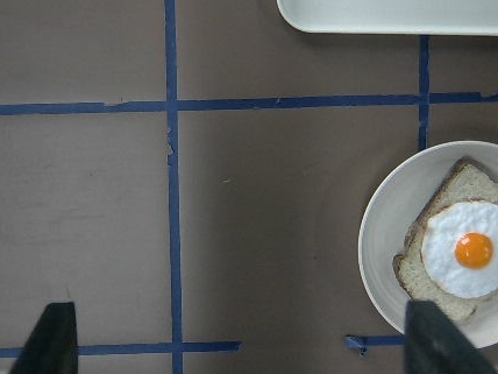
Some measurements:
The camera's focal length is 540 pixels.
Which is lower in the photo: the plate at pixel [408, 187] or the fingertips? the fingertips
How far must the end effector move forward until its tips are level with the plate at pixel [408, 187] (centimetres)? 35.6
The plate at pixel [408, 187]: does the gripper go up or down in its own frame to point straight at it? down
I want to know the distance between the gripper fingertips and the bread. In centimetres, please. 42.0
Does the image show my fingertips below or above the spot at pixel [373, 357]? above
